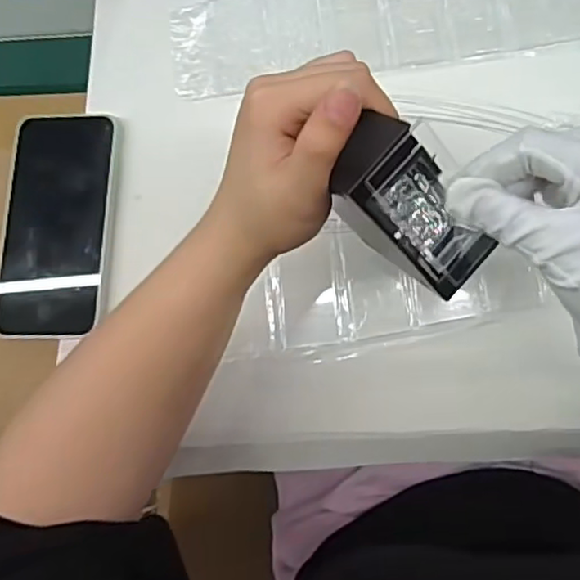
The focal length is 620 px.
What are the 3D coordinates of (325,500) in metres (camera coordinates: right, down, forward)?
(0.034, 0.169, 0.557)

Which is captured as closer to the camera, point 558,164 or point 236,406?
point 558,164

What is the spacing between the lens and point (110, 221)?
0.469m

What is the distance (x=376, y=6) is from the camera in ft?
1.447

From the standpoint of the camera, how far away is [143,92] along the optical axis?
0.473 m

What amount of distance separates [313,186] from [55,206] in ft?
0.912

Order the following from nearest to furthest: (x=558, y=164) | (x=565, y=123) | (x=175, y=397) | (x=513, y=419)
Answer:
(x=558, y=164), (x=175, y=397), (x=565, y=123), (x=513, y=419)

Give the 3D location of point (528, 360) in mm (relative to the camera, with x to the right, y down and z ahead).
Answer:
(172, 51, 443)

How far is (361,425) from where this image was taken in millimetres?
473

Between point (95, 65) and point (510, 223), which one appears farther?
point (95, 65)

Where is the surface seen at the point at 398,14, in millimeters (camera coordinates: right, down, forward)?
(81, -208, 437)

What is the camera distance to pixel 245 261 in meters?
0.311

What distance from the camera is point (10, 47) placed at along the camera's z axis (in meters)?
0.543

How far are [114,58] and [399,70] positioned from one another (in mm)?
218

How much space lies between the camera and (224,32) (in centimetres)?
46.1

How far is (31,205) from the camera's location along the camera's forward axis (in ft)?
1.581

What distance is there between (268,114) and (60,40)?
1.201ft

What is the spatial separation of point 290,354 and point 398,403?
0.088 meters

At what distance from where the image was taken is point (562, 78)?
0.417 meters

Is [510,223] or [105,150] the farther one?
[105,150]

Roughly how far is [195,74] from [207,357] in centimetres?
22.8

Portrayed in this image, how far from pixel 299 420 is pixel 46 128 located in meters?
0.283

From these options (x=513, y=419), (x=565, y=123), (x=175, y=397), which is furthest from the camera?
(x=513, y=419)
